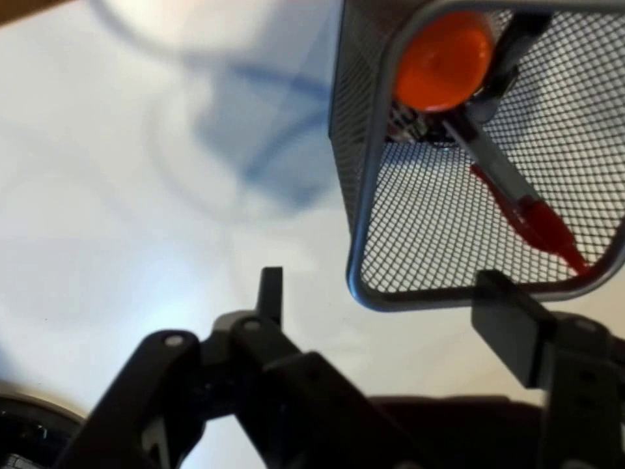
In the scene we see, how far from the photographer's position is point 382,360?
339 mm

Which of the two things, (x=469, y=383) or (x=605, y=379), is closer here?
(x=605, y=379)

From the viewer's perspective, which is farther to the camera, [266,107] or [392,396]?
[392,396]

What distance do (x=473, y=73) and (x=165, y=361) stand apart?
123 mm

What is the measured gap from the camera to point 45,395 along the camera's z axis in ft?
0.978

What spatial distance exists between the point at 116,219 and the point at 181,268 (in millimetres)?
45

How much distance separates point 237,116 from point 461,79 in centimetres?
11.3

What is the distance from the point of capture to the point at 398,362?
1.125 feet

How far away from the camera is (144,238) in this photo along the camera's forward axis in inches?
9.99

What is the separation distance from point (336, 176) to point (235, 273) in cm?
8.2

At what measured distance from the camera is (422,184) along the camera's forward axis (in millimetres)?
252

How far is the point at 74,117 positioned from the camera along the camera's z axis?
0.705 ft

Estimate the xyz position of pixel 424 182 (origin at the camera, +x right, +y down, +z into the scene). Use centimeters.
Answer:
(5.8, -2.7, 25.2)

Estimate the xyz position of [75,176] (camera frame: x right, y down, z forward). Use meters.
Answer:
(-0.116, -0.028, 0.229)

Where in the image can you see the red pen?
(543, 225)

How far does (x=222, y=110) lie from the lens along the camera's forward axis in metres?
0.226

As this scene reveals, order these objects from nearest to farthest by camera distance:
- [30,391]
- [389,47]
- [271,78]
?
[389,47]
[271,78]
[30,391]

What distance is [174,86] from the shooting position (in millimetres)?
217
